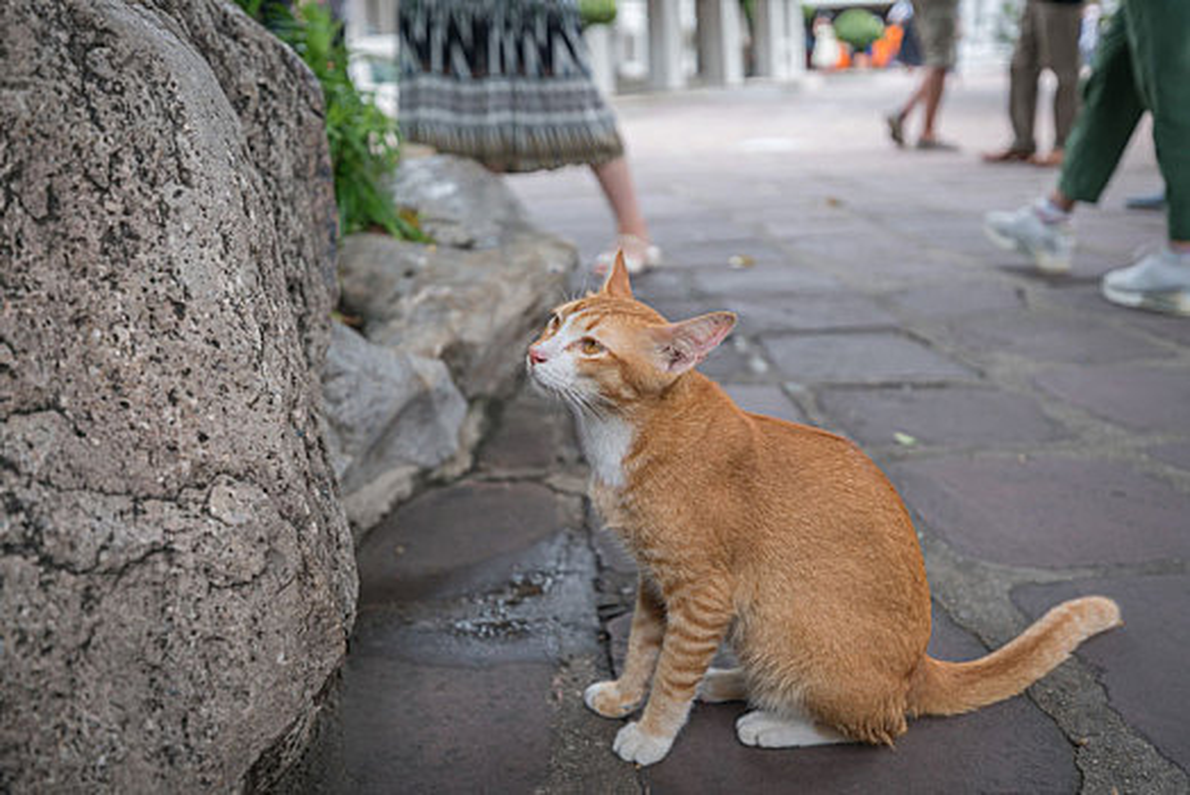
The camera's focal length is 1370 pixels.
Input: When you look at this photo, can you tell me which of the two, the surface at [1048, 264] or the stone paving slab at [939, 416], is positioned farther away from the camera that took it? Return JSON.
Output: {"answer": "surface at [1048, 264]"}
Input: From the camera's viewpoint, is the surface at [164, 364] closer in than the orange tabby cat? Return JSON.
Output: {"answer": true}
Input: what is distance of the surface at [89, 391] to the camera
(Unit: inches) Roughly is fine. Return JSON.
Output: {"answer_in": 36}
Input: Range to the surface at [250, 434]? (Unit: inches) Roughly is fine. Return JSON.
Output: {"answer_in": 37}
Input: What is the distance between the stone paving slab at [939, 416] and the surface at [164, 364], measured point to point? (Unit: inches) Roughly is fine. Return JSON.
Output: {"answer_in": 38}
